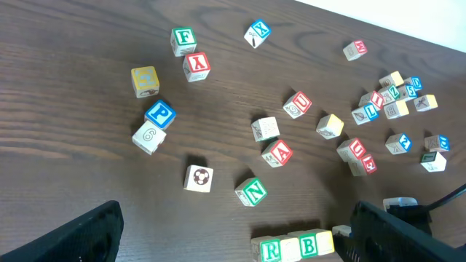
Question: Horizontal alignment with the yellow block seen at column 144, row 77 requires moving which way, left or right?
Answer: Left.

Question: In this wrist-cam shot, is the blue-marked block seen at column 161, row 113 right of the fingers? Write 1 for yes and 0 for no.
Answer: 0

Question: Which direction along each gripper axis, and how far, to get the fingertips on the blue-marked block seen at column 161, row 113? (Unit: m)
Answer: 0.095 m to the left, 0.043 m down, 0.214 m forward.

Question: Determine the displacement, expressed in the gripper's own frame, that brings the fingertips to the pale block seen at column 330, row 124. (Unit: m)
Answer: 0.166 m to the right, 0.097 m down, 0.300 m forward.

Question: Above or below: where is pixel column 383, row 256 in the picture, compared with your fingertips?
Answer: Below.

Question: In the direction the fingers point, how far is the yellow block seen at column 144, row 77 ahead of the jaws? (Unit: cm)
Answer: ~24.0 cm.

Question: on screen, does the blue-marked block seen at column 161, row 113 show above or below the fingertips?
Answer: Above.

